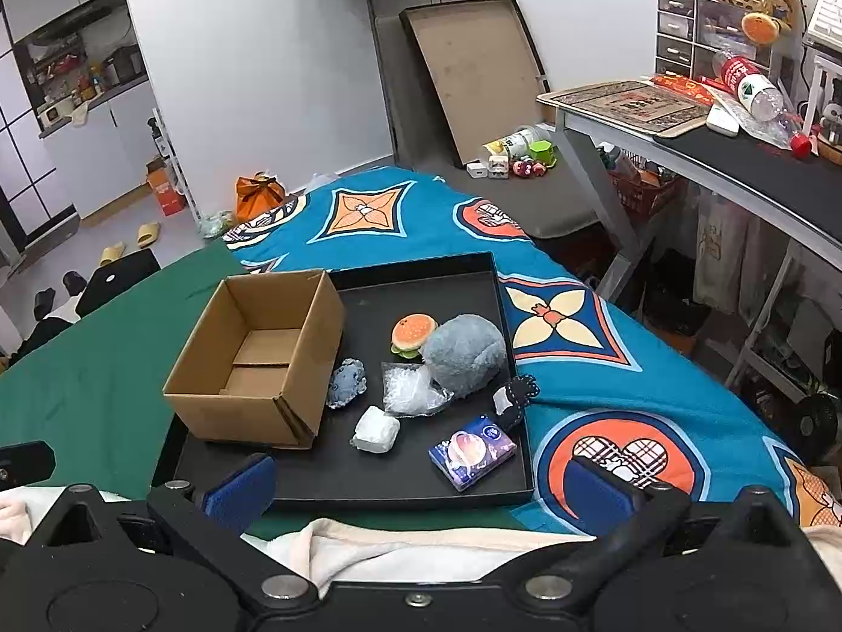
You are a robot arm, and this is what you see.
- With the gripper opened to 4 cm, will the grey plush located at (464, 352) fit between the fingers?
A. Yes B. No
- B. No
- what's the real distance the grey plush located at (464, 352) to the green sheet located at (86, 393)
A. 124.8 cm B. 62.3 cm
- B. 62.3 cm
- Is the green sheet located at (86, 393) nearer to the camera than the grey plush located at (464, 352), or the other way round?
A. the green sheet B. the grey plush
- B. the grey plush
